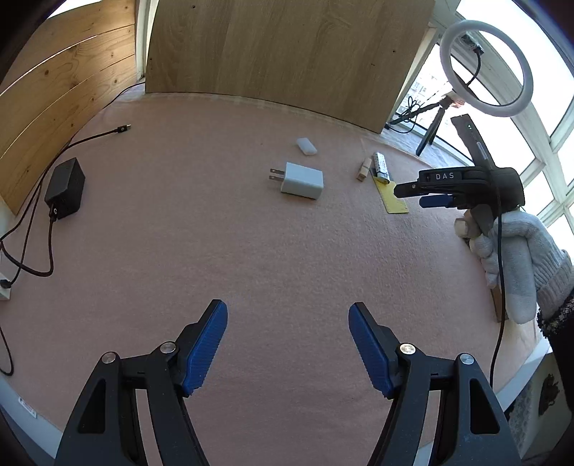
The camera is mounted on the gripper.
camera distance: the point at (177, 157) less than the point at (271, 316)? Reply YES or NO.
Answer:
NO
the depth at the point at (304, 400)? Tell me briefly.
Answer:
About 15cm from the camera.
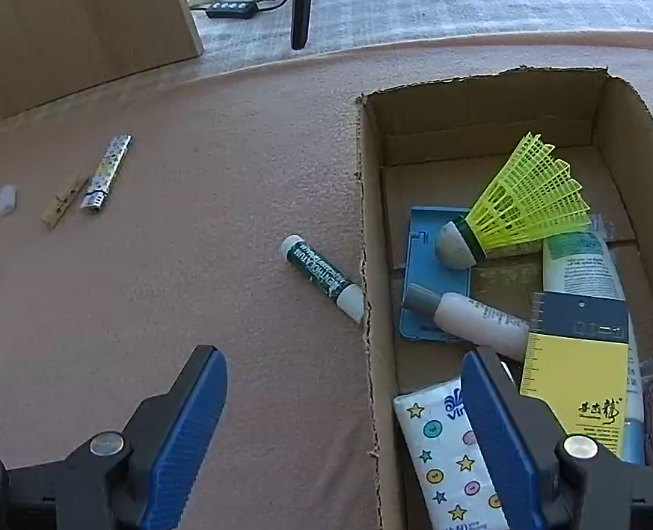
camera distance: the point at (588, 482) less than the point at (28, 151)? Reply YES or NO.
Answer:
YES
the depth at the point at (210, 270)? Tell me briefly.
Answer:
About 30cm from the camera.
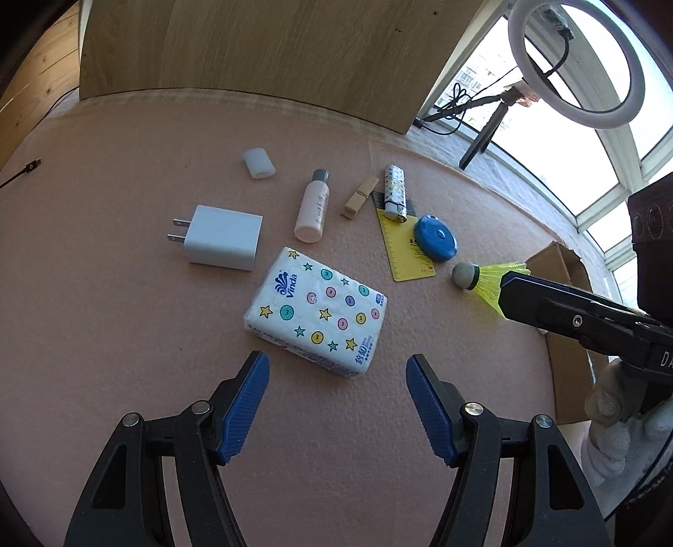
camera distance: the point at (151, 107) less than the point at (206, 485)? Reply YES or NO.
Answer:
NO
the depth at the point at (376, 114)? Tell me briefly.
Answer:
About 31cm from the camera.
